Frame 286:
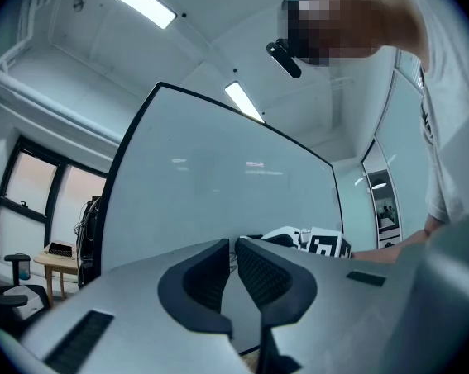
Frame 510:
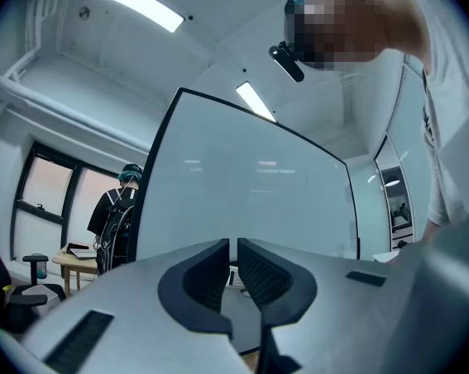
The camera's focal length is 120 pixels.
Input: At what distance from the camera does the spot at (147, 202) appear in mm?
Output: 254 mm
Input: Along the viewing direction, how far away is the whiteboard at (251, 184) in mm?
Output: 382 mm
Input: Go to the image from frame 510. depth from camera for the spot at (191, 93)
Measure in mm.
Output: 375 mm
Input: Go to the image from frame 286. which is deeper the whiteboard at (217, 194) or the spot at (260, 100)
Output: the spot at (260, 100)
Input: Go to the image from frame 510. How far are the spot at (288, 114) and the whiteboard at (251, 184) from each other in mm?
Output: 2701 mm
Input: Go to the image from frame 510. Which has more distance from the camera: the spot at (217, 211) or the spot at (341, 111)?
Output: the spot at (341, 111)
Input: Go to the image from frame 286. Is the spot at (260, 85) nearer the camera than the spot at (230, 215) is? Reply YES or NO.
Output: NO
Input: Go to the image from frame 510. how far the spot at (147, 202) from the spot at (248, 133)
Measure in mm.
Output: 386 mm
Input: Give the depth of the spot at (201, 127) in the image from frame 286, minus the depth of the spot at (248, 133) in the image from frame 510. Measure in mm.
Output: -71 mm
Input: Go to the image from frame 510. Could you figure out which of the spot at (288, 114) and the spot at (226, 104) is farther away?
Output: the spot at (288, 114)
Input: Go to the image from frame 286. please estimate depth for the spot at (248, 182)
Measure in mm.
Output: 394 mm
